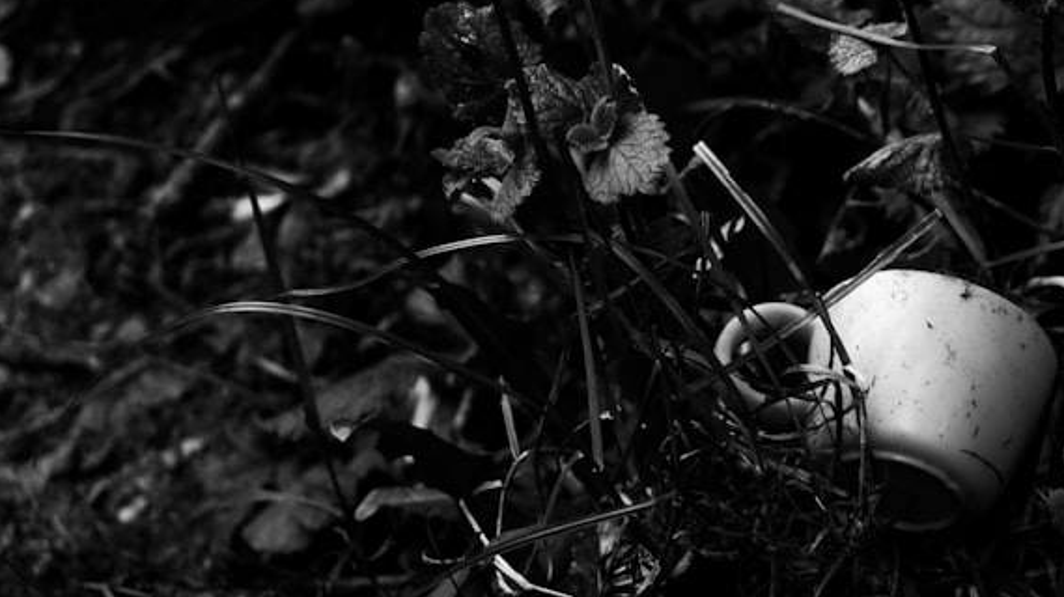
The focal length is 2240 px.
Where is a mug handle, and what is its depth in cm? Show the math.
Position in the image: (755, 342)
Edges: (764, 303), (777, 430)
Size in pixels = √((777 - 764)² + (430 - 303)²) = 128 px
Real size ≈ 4.4 cm
Distance from the camera = focal length · real size / size in pixels = 2240 · 4.4 / 128 = 77.0 cm
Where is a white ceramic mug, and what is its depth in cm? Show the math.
Position in the image: (904, 388)
Edges: (721, 333), (1038, 426)
Size in pixels = √((1038 - 721)² + (426 - 333)²) = 330 px
Real size ≈ 11.1 cm
Distance from the camera = focal length · real size / size in pixels = 2240 · 11.1 / 330 = 75.3 cm
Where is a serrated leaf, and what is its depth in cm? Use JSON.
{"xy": [1022, 30], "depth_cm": 86.2}
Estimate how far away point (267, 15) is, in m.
1.13
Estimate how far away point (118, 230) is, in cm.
108.1
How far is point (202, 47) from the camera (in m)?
1.14
